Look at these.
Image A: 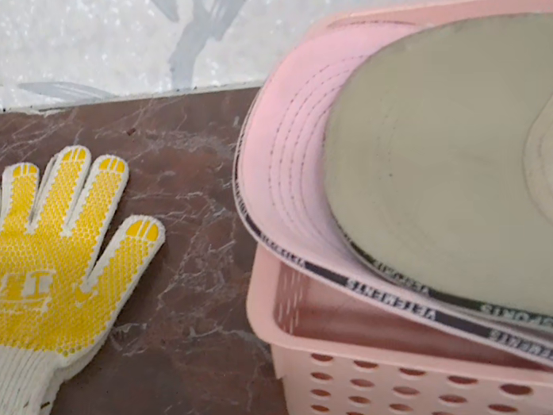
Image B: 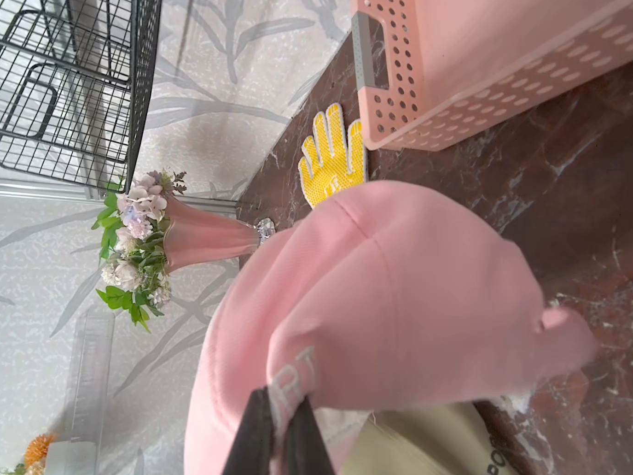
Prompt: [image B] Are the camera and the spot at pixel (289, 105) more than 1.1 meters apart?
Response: No

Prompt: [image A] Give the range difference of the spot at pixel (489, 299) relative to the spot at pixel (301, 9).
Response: -0.273 meters

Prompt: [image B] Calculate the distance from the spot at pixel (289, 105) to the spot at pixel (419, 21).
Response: 0.326 meters

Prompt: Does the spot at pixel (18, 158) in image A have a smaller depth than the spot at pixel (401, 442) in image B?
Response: No

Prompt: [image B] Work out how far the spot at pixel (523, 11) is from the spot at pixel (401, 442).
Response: 0.333 meters

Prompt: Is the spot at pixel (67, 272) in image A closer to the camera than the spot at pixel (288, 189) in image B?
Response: Yes

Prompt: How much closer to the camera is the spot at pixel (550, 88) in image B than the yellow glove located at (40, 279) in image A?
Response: 0.084 meters

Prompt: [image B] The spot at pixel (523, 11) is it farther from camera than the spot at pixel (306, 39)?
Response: No

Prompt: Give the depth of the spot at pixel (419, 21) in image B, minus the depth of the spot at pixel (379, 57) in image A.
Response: 0.059 meters

